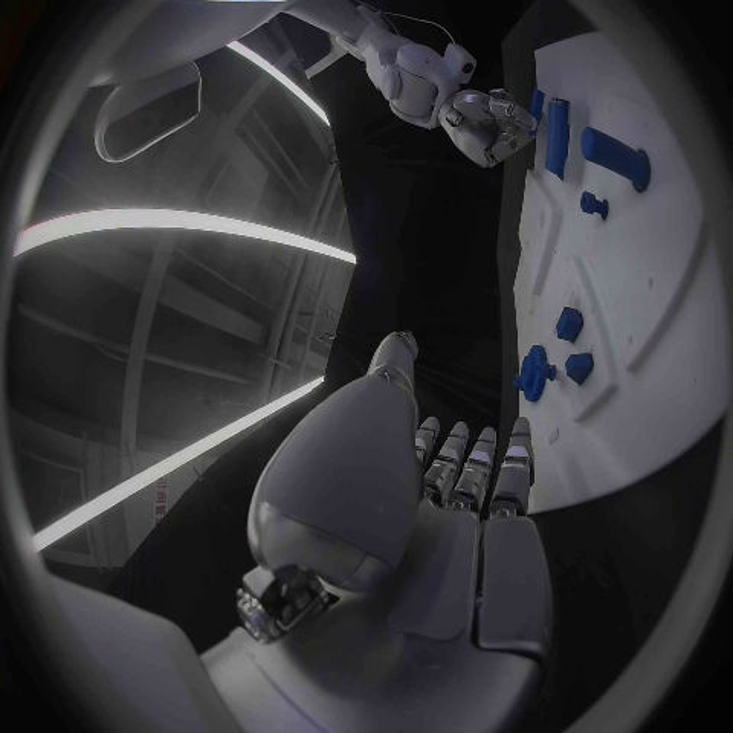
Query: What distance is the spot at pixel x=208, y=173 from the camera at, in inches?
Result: Close to 60.8in.
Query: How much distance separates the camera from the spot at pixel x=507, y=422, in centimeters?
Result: It's 33.1cm away.
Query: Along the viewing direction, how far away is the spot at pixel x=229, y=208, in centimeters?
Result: Around 190.4cm.
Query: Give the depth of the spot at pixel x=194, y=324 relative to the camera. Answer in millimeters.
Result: Estimated at 1743mm.
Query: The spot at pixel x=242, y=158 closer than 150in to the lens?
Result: Yes.
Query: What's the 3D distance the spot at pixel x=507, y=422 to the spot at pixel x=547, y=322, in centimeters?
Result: They're about 19.1cm apart.
